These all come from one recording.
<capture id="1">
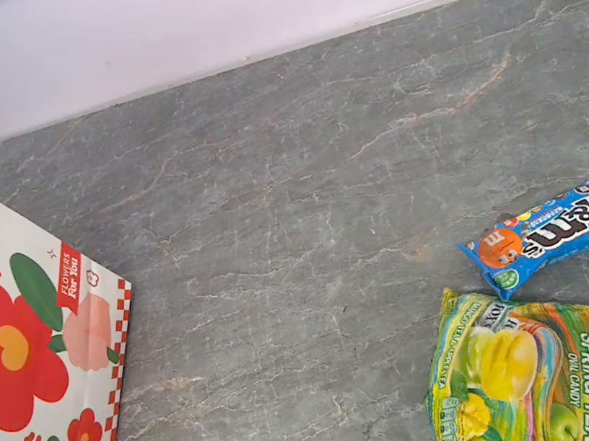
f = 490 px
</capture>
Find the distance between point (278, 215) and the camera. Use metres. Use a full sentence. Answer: The depth of point (278, 215) is 0.495 m.
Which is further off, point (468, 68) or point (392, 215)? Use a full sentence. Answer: Given point (468, 68) and point (392, 215), the farther one from the lens is point (468, 68).
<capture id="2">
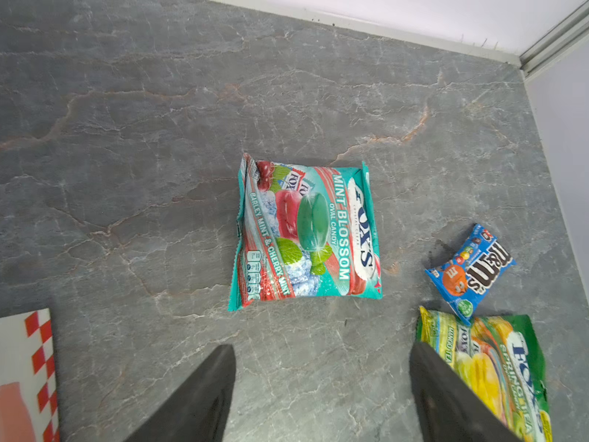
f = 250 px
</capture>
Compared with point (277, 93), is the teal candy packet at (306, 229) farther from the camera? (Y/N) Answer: N
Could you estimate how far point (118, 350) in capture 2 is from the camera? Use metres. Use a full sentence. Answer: Point (118, 350) in capture 2 lies at roughly 0.211 m from the camera.
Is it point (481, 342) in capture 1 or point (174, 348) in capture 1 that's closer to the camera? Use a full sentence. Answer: Between point (174, 348) in capture 1 and point (481, 342) in capture 1, the nearer to the camera turns out to be point (481, 342) in capture 1.
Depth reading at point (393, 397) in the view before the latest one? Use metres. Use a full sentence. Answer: Measured from the camera, point (393, 397) in the view before the latest one is 0.361 m away.
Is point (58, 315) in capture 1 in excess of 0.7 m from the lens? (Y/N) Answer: N
